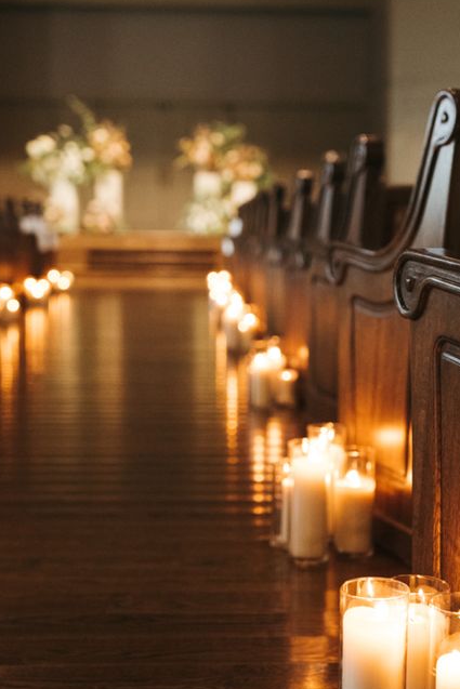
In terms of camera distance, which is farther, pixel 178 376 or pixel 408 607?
pixel 178 376

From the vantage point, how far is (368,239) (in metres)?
3.69

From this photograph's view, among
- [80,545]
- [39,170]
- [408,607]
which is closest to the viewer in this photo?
[408,607]

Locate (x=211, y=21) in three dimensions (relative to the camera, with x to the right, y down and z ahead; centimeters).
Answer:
(-26, -467, 1728)

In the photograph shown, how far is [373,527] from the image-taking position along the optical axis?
2.94 meters

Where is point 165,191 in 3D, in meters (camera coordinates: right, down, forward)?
(-0.96, -2.25, 17.61)

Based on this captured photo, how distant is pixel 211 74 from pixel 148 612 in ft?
51.1

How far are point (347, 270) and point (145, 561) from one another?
1.00 m

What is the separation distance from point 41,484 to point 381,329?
4.41ft

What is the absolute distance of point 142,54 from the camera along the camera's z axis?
1732 cm

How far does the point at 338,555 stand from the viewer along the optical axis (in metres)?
2.87

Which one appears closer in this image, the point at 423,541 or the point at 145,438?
the point at 423,541

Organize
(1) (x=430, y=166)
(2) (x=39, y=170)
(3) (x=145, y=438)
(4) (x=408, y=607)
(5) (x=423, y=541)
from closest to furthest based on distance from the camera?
(4) (x=408, y=607) → (5) (x=423, y=541) → (1) (x=430, y=166) → (3) (x=145, y=438) → (2) (x=39, y=170)

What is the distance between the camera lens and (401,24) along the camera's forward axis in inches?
598

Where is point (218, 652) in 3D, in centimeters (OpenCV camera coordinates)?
(-2, 58, 224)

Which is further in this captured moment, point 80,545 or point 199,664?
point 80,545

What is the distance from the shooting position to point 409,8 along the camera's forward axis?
49.4 feet

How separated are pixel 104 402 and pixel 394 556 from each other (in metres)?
2.76

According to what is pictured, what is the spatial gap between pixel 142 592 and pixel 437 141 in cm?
117

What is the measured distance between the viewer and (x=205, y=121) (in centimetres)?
1752

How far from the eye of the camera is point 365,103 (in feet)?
57.4

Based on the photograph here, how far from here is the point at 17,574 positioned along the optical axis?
9.10ft

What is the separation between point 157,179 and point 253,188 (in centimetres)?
247
